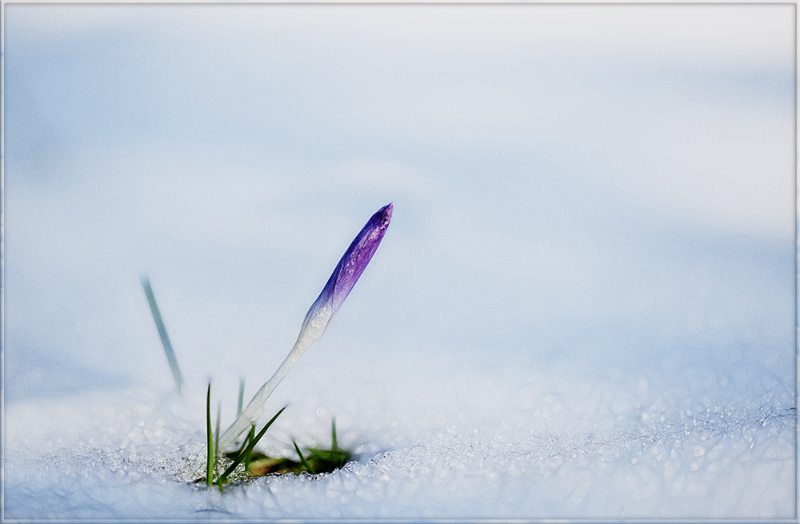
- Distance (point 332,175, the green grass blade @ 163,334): 0.093 m.
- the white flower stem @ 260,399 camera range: 0.304 m.
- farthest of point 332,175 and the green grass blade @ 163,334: Point 332,175.
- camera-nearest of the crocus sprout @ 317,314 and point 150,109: The crocus sprout @ 317,314.
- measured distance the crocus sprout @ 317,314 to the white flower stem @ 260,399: 0.028 m.
